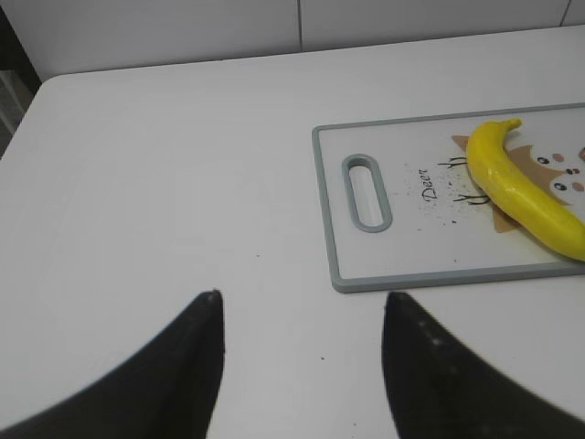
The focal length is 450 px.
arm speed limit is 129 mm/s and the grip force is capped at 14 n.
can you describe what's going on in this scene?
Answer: a yellow banana is lying on a white board with a grey rim and a handle hole, and the board has some printed decoration on it. the board sits on a plain white surface, and two dark, blurry gripper fingers poke in from the bottom of the view.
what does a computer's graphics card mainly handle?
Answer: rendering images and video
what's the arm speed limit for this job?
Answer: 129 mm/s
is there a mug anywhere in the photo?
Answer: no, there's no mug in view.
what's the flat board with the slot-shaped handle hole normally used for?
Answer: it looks like a cutting board, which is normally used for chopping food on.
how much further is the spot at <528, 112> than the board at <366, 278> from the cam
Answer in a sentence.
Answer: The front-to-back separation from the board at <366, 278> back to the spot at <528, 112> is 14.6 cm.
